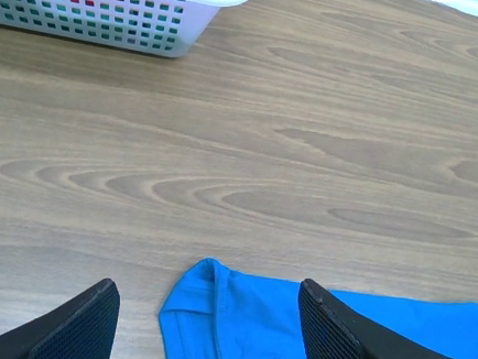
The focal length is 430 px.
- Does the part of the basket @ (105,4) fall inside the left half of the frame?
= yes
- Is the pixel column number of the basket @ (105,4) higher than that of the image's centre column?
= no
